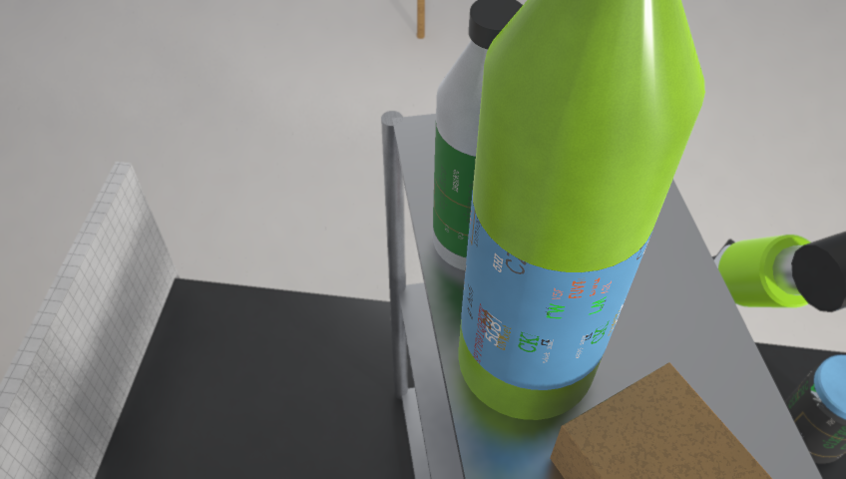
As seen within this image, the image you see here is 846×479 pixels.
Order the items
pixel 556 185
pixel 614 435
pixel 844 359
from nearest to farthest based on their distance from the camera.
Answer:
pixel 556 185 → pixel 614 435 → pixel 844 359

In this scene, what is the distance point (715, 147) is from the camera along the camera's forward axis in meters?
2.315

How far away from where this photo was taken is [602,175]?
28.8cm

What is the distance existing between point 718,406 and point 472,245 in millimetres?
206

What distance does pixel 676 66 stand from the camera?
0.274m

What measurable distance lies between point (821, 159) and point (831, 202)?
0.173 metres

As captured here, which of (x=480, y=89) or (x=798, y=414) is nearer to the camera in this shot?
(x=480, y=89)

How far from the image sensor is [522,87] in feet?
0.928

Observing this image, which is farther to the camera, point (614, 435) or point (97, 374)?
point (97, 374)

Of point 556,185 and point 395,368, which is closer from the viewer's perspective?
point 556,185

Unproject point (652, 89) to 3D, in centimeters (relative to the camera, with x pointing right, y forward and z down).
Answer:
(8.2, 27.1, -5.4)

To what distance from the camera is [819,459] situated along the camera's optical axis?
0.946m

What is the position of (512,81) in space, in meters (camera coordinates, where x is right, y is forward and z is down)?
(0.034, 0.286, -0.060)

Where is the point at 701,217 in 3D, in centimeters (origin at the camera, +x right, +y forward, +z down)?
(79.0, 214.4, -6.4)

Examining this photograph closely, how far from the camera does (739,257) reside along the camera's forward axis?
0.751 meters

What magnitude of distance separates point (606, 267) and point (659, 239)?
0.226m

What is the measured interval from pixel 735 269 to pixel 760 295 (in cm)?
3.7

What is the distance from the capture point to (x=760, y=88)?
248.3cm

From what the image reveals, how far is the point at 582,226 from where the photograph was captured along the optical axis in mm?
313

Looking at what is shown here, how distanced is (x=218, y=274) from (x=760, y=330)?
1405mm

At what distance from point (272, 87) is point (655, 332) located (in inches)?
84.41

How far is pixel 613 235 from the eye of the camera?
320 mm

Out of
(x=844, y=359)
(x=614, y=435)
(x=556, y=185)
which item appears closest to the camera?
(x=556, y=185)
